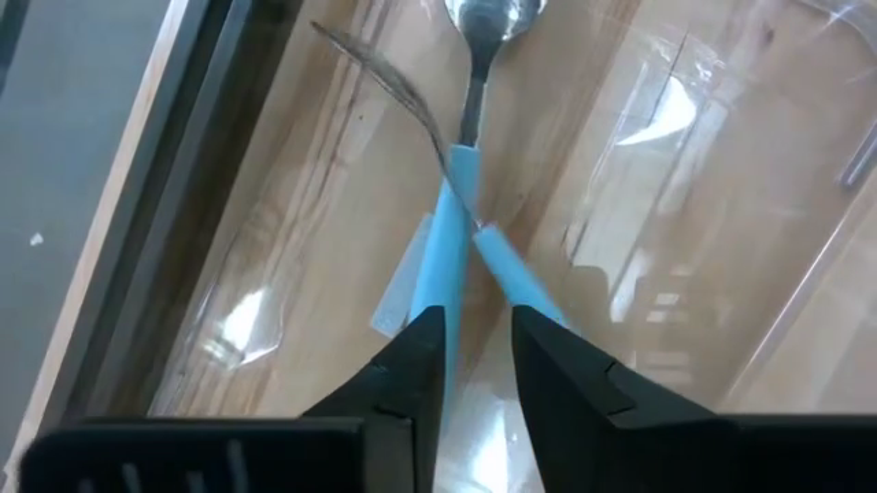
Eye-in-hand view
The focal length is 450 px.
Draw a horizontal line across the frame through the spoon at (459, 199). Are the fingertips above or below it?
below
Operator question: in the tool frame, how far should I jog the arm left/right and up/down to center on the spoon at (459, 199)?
left: 0.6 centimeters / up: 3.0 centimeters
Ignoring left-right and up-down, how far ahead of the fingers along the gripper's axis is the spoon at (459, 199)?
around 1.0 centimeters
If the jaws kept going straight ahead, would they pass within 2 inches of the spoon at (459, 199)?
yep
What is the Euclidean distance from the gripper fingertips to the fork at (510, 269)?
around 1.6 centimeters
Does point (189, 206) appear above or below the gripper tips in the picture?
above
